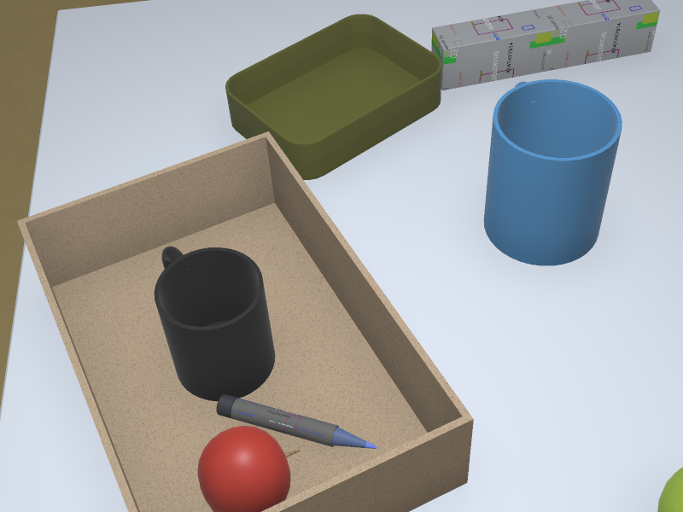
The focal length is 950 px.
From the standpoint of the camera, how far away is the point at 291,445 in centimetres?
63.6

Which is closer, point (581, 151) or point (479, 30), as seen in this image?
point (581, 151)

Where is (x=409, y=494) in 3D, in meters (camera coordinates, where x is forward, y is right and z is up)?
(0.587, 0.042, -0.147)

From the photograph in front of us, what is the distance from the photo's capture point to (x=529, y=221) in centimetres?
70.7

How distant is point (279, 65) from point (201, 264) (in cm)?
29.2

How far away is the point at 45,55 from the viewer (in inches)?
78.95

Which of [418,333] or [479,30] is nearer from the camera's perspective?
[418,333]

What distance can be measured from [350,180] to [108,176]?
211mm

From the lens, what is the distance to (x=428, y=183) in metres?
0.806

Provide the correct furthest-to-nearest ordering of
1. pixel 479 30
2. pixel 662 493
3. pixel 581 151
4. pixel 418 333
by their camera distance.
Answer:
pixel 479 30 > pixel 581 151 > pixel 418 333 > pixel 662 493

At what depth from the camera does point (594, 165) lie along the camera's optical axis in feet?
2.187

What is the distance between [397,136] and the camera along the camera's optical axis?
2.785ft

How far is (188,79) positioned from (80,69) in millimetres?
112

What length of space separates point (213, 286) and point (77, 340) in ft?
0.380

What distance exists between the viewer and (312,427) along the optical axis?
629 mm

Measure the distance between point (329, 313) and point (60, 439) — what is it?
0.210 m

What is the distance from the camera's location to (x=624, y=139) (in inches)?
32.73

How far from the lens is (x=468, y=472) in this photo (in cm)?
60.5

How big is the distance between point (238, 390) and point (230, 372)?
0.023 m

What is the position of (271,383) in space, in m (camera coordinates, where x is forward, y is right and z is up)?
(0.671, -0.049, -0.090)

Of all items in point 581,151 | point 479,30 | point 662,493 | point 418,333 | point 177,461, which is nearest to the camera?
point 662,493

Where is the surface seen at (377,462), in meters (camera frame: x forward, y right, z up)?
(0.544, 0.021, -0.118)
